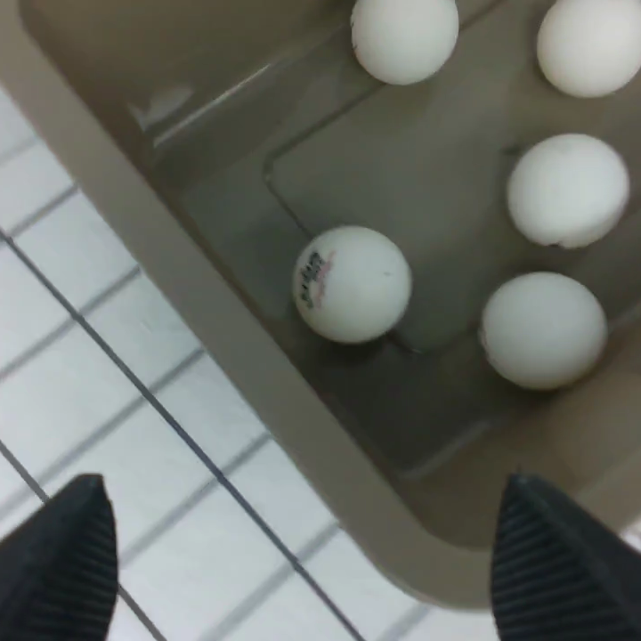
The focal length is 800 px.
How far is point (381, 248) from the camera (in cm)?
25.8
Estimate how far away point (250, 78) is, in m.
0.312
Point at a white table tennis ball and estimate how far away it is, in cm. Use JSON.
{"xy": [352, 270], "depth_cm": 25.4}
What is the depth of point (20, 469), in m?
0.271
